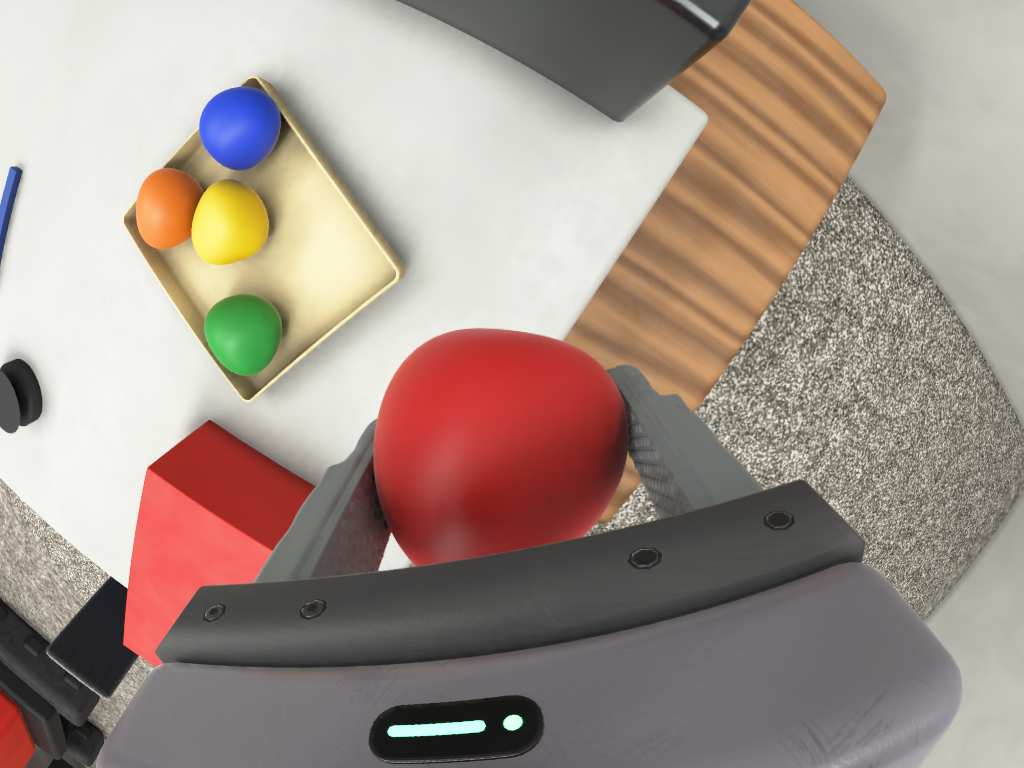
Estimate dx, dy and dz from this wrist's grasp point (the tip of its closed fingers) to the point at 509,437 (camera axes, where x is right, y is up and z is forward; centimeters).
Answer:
(0.2, 0.2, -7.0)

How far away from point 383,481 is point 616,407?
6.7cm

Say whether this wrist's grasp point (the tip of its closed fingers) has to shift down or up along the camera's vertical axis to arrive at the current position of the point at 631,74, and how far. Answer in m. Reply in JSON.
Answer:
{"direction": "up", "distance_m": 0.234}

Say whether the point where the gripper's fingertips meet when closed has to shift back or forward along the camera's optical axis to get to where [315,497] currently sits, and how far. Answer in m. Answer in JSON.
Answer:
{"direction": "back", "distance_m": 0.056}

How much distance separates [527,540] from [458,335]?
5.9 cm

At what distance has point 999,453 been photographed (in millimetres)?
1627

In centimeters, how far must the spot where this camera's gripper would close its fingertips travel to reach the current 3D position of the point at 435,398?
6.8

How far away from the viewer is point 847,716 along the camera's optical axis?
32mm

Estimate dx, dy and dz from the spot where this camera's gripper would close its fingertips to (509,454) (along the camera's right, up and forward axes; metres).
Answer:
(0.002, -0.002, -0.071)

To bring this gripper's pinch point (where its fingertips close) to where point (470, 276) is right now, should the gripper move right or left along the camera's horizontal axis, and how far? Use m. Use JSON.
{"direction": "left", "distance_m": 0.038}

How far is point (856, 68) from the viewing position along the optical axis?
20.55 inches

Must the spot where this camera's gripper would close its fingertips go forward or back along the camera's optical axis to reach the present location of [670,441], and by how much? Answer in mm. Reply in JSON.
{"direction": "back", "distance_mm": 69}

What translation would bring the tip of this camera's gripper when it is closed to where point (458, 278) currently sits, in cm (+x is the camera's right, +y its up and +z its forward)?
(-4.9, 11.5, 28.8)

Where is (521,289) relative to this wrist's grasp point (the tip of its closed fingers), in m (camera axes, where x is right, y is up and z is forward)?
(0.011, 0.105, 0.292)

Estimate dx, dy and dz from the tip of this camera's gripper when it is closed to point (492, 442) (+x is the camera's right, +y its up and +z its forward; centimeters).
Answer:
(-0.2, 0.1, -7.1)

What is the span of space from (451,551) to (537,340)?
6.1cm

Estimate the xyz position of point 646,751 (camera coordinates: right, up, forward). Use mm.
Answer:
(13, -34, 37)

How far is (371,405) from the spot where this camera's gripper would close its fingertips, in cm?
35.9

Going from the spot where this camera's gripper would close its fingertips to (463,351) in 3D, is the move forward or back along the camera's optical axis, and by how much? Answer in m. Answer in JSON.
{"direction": "back", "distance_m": 0.057}

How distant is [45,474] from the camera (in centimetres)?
54.6
